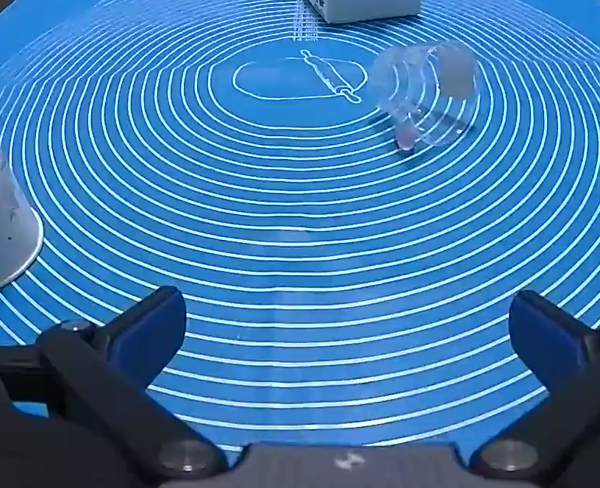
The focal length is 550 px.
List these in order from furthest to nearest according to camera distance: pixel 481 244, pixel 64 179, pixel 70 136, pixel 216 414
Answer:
1. pixel 70 136
2. pixel 64 179
3. pixel 481 244
4. pixel 216 414

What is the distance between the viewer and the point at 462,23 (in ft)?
1.440

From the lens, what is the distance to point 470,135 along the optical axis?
1.057 ft

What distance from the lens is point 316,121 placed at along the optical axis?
334 mm

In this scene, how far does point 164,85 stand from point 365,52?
15.5 centimetres

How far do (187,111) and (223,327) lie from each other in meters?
0.173

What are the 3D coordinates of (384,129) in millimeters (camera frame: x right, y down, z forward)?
(51, -69, 327)

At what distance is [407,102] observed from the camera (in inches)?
13.71

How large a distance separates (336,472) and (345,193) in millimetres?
234

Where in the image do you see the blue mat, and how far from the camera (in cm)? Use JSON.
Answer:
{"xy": [277, 214], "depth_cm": 27.9}

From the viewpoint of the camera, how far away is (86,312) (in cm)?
23.6

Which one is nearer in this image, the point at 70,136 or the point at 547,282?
the point at 547,282

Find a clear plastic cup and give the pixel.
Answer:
(428, 96)

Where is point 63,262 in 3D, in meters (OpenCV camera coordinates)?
(-0.118, 0.012, 0.257)

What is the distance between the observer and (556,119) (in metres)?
0.332

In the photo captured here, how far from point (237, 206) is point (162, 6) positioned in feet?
0.976

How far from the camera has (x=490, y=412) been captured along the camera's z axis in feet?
0.650

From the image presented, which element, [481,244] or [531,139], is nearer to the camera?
[481,244]

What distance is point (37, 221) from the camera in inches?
10.50
